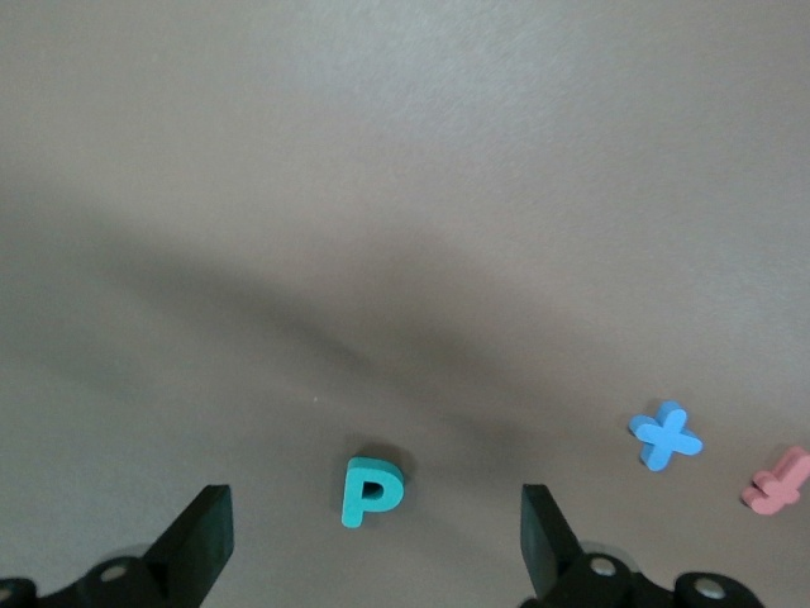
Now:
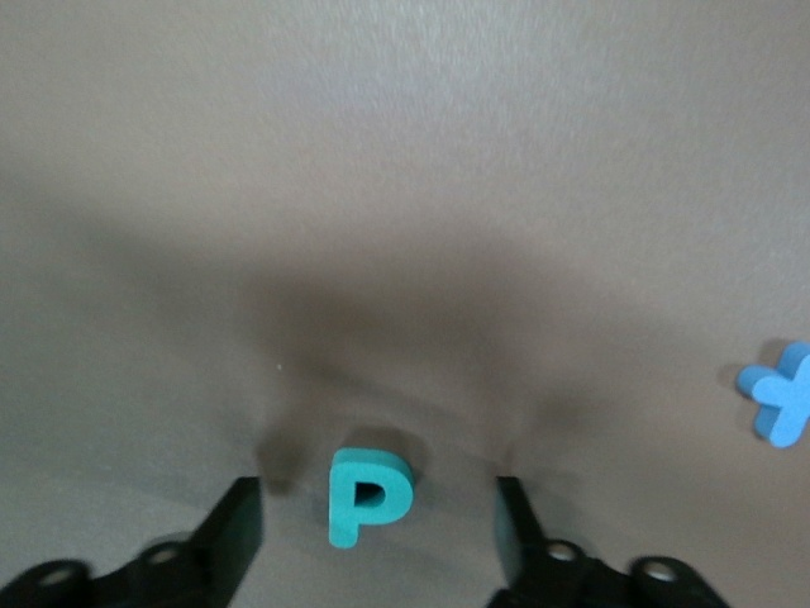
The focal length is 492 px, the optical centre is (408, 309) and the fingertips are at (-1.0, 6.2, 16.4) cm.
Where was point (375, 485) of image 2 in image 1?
[377, 484]
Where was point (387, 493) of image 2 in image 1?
[385, 490]
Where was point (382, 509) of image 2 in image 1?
[381, 501]
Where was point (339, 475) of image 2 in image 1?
[353, 476]
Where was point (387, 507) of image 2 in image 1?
[384, 500]
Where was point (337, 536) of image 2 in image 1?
[347, 519]
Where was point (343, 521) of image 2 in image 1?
[352, 508]
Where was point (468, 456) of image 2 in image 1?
[444, 467]
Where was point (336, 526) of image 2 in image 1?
[347, 511]
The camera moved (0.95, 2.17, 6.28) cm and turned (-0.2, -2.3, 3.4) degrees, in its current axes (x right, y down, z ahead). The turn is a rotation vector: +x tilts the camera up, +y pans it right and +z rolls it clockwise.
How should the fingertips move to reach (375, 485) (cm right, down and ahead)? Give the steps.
Same point in image 1: (377, 484)
Lens distortion: small
With the camera's turn undone = (377, 484) rotated by (0.2, 2.3, -3.4) degrees = (407, 483)
Shift in x = 407 − 375 = 32 px
Pixels from centre = 407 − 408 = -1 px
Depth = (focal length × move right − pixels from centre × move ahead) ÷ shift = (492 × 0.95 − (-1) × 6.28) ÷ 32 = (467.4 − (-6.28)) ÷ 32 = 473.68 ÷ 32 = 14.8 cm
Right of the camera = (x − centre x) × depth ÷ focal length = (375 − 408) × 14.8 ÷ 492 = -1.0 cm
Down from the camera = (y − centre y) × depth ÷ focal length = (485 − 309) × 14.8 ÷ 492 = 5.3 cm
Offset = (right, down, depth) − fingertips = (-1.0, 5.3, 14.8) − (-1.0, 6.2, 16.4) = (0.0, -0.9, -1.6) cm
Between the fingers? maybe
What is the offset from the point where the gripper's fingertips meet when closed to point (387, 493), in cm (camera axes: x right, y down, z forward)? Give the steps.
Same point in image 1: (385, 490)
Lens distortion: small
With the camera's turn undone = (385, 490) rotated by (0.2, 2.3, -3.4) degrees = (415, 488)
Shift in x = 415 − 387 = 28 px
Pixels from centre = 415 − 408 = 7 px
Depth = (focal length × move right − pixels from centre × move ahead) ÷ shift = (492 × 0.95 − 7 × 6.28) ÷ 28 = (467.4 − 43.96) ÷ 28 = 423.44 ÷ 28 = 15.1 cm
Right of the camera = (x − centre x) × depth ÷ focal length = (387 − 408) × 15.1 ÷ 492 = -0.6 cm
Down from the camera = (y − centre y) × depth ÷ focal length = (493 − 309) × 15.1 ÷ 492 = 5.6 cm
Offset = (right, down, depth) − fingertips = (-0.6, 5.6, 15.1) − (-1.0, 6.2, 16.4) = (0.4, -0.6, -1.3) cm
Between the fingers? yes
